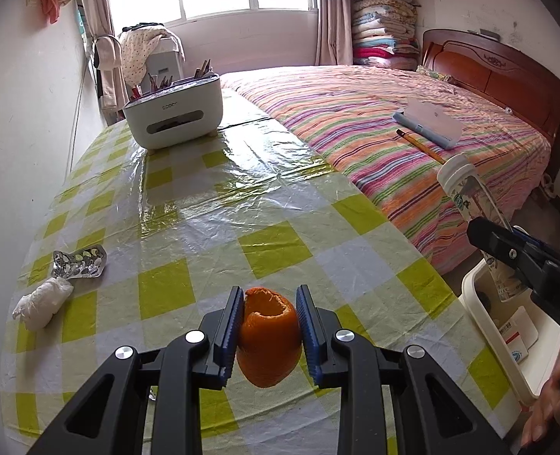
Given point (419, 224) and point (124, 341), return the one closer to the camera. Answer in a sentence.
Point (124, 341) is nearer.
When you look at this photo, can you tell me which of the two, point (89, 345) or point (472, 202), is positioned farther away from the camera that took it? Answer in a sentence.
It would be point (89, 345).
What is the depth value of point (170, 180)? Answer in a sentence.
Its depth is about 334mm.
Say the depth of point (357, 186). Tell me briefly.
Somewhere near 325mm.
Give me the range from the camera to point (397, 306). Tell me briefly.
172mm or so.
